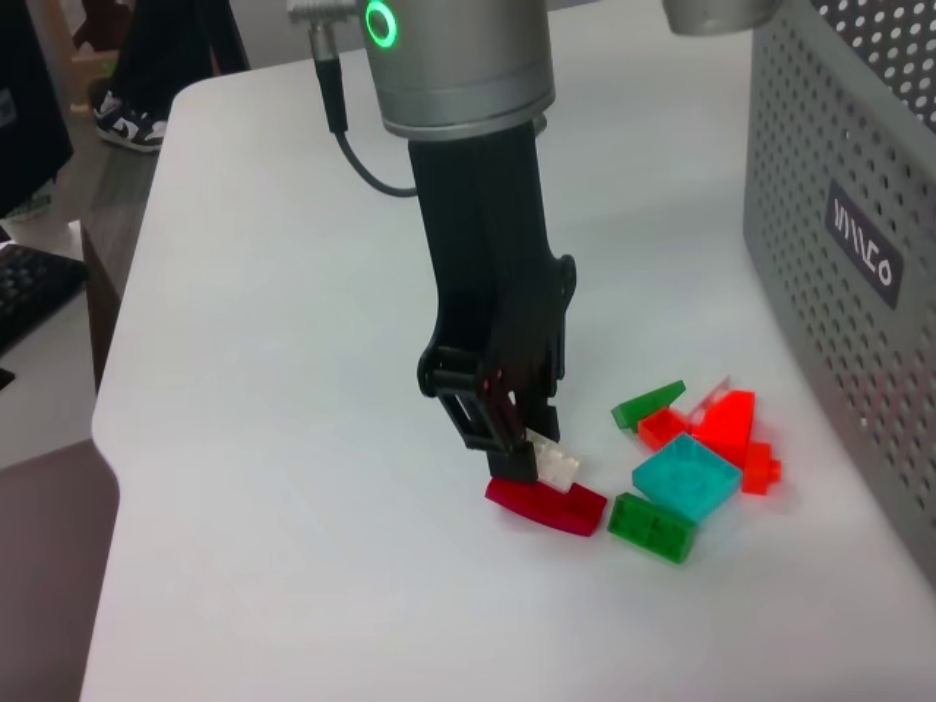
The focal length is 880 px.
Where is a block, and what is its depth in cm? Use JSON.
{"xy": [658, 530], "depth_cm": 34.9}
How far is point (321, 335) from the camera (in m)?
0.479
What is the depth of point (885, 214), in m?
0.289
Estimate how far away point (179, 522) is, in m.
0.400
